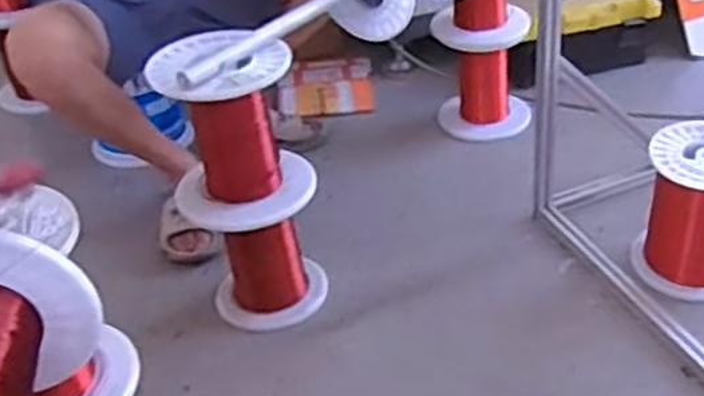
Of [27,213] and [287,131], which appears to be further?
[287,131]

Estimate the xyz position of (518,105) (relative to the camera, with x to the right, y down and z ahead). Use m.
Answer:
(0.372, -0.205, 1.781)

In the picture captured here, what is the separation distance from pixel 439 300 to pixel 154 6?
2.421 ft

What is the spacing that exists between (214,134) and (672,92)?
1.265 metres

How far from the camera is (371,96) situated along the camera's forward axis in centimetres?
194.2

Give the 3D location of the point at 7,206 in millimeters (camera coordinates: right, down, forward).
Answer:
(-350, 11, 905)

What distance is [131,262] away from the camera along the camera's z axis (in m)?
1.514

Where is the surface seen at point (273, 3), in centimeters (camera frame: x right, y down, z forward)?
(-14.4, -37.7, 165.0)

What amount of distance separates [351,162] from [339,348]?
1.679 ft

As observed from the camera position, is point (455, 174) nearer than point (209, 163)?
No

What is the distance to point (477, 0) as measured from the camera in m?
1.673

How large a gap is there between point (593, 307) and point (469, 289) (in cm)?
21.3

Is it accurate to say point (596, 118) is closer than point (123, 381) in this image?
No

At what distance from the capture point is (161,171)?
1.597 metres

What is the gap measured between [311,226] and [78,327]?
779 mm

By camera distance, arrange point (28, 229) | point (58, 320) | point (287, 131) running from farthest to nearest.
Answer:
1. point (287, 131)
2. point (28, 229)
3. point (58, 320)

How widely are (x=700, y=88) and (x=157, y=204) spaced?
4.340ft

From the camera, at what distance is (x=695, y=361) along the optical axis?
46.47 inches

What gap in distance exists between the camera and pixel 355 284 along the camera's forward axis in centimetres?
142.3

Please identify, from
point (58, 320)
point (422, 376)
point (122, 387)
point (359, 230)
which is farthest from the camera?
point (359, 230)

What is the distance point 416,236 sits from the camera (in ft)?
4.998

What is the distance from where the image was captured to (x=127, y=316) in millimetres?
1401

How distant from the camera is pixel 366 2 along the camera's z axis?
53.63 inches
